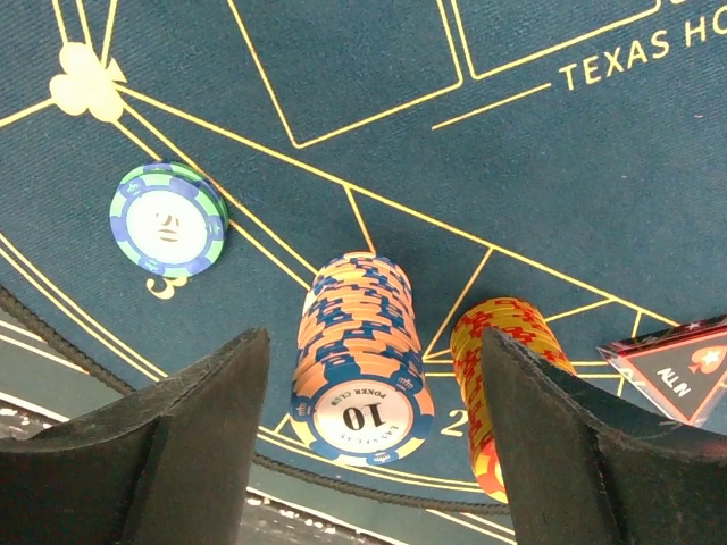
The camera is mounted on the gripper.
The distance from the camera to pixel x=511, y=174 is 17.4cm.
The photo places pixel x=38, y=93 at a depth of 16.2cm.
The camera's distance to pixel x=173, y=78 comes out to 16.0cm.
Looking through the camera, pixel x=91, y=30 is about 15.3cm away.
